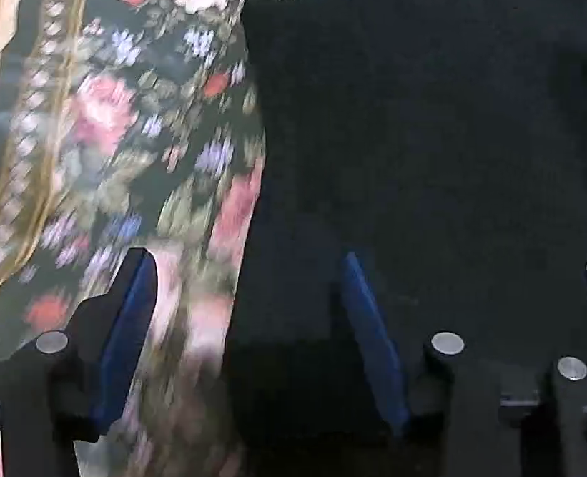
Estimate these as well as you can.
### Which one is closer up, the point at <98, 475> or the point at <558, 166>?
point at <558, 166>

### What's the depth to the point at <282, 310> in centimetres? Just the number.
15.5

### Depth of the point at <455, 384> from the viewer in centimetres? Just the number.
7.1

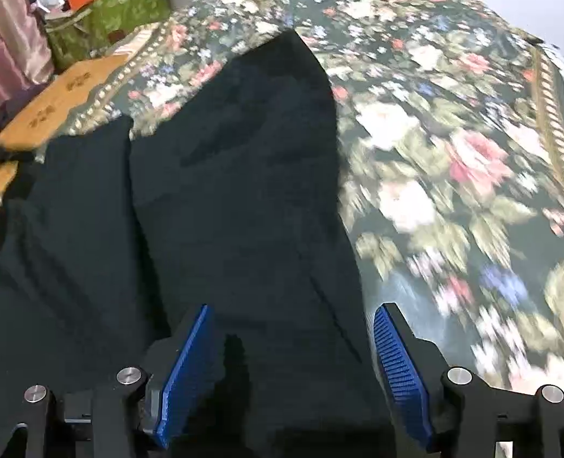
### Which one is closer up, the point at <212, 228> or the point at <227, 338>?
point at <227, 338>

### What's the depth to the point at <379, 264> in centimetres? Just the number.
16.1

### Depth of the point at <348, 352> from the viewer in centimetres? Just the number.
12.8

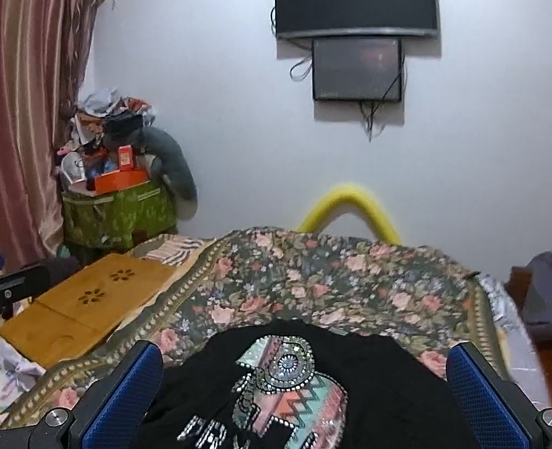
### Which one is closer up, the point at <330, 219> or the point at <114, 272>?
point at <114, 272>

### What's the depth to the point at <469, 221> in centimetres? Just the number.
141.7

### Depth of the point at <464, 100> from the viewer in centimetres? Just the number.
126.4

